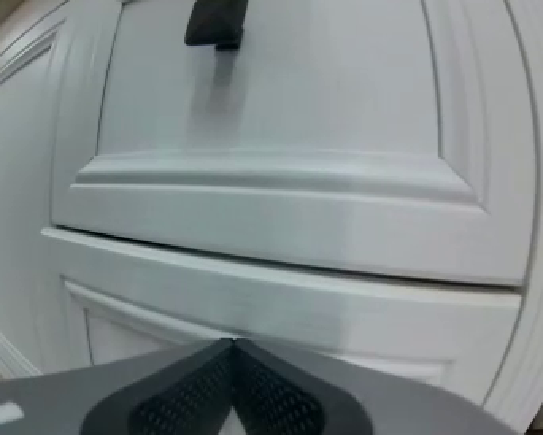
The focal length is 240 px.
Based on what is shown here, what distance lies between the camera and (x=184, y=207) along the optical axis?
4.27 inches

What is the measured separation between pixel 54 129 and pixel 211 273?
0.167 meters

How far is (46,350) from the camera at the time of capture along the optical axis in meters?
0.153

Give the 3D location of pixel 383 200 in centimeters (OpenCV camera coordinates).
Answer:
(4.4, -0.6, 9.2)

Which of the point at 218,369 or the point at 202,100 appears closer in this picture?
the point at 218,369

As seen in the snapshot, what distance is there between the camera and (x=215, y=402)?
0.080m

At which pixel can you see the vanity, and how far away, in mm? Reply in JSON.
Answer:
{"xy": [27, 177], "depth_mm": 143}

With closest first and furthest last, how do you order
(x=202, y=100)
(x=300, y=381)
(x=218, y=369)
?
(x=300, y=381), (x=218, y=369), (x=202, y=100)

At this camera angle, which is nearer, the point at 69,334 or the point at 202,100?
the point at 202,100

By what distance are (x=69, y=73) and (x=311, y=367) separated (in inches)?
9.38

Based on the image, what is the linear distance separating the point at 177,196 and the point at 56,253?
0.118 metres

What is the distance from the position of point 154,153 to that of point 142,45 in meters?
0.074

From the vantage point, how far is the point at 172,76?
112mm

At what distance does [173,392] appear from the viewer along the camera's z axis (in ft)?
0.192

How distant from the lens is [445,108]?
0.088 m

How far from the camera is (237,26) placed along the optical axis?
3.60 inches

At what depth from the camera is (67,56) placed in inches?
5.03

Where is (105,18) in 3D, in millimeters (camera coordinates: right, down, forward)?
(-115, -148, 119)
